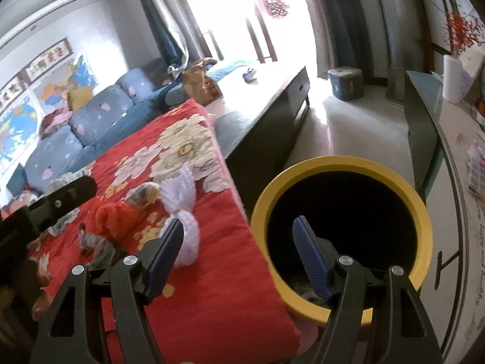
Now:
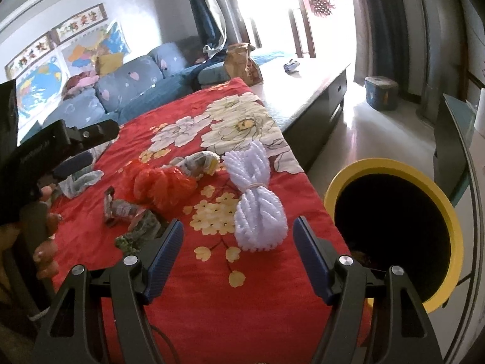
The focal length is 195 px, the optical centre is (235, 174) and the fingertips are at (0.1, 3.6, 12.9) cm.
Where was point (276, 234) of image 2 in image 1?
[192, 252]
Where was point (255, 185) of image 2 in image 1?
[177, 209]
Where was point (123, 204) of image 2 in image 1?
[91, 236]
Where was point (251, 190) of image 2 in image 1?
[173, 214]
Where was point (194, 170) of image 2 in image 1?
[139, 200]
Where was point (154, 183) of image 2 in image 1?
[108, 217]
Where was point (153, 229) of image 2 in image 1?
[111, 254]
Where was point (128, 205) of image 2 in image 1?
[94, 236]
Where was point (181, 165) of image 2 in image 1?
[128, 198]
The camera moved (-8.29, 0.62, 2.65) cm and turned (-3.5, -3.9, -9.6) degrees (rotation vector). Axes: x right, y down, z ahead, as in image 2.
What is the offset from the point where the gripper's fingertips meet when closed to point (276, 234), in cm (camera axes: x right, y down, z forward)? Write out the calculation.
Match in image 1: (192, 252)
Lens distortion: too large to triangulate
Depth by eye ~ 15.9 cm
Right of the camera ~ 3.6 cm
Down from the camera ~ 5.2 cm
From the fingertips = (right, down, depth) - fingertips = (3.6, 5.2, 15.9) - (0.1, 3.6, 12.9) = (3.5, 1.6, 3.0) cm
Would the fingertips close on that exact spot? no
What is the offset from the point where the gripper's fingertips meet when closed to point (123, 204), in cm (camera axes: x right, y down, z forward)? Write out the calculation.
Match in image 1: (91, 236)
Lens distortion: too large to triangulate
Depth by eye ~ 26.2 cm
Right of the camera ~ -17.2 cm
Down from the camera ~ 4.6 cm
From the fingertips = (right, down, depth) - fingertips = (-17.2, 4.6, 26.2) - (0.1, 3.6, 12.9) = (-17.3, 1.0, 13.3) cm
Would the fingertips close on that exact spot? no
